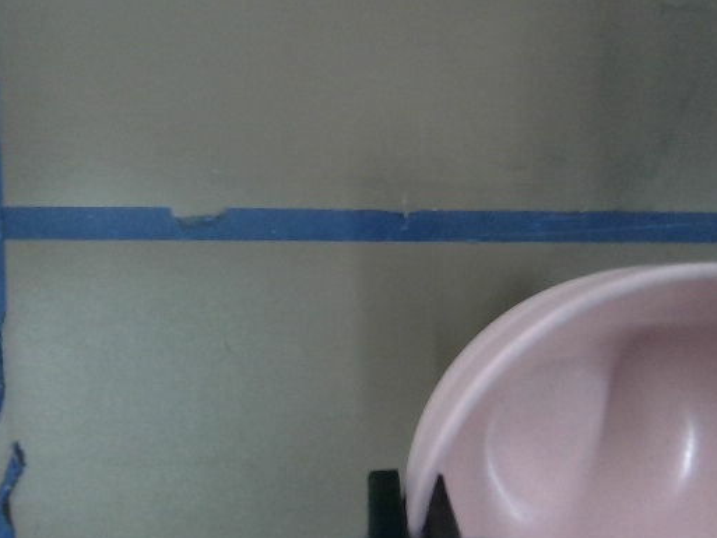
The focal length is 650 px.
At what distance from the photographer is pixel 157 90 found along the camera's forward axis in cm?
19.2

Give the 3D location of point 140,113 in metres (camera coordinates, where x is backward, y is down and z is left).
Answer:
(-0.192, -0.046, 0.064)

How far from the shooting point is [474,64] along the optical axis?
19.9 centimetres

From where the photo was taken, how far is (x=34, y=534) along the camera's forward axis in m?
0.20

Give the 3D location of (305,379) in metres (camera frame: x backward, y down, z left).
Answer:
(-0.201, 0.034, 0.016)

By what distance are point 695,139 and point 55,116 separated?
19.6 centimetres

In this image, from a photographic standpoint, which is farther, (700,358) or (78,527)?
(78,527)

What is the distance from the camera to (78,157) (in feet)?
0.63

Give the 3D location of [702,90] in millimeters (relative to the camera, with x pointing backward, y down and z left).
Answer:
(-205, -56, -108)

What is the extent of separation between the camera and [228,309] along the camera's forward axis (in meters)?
0.20

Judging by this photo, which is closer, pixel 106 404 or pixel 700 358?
pixel 700 358

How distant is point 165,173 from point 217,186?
16mm

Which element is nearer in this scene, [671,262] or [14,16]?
[14,16]

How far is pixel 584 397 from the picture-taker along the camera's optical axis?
18.8cm

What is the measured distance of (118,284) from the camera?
19.5 centimetres

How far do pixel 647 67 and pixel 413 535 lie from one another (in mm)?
158

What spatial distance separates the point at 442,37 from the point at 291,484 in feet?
0.48

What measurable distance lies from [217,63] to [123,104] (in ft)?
0.10

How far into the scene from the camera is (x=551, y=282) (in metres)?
0.20

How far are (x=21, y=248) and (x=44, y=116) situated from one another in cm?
3.9

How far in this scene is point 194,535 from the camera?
0.20m
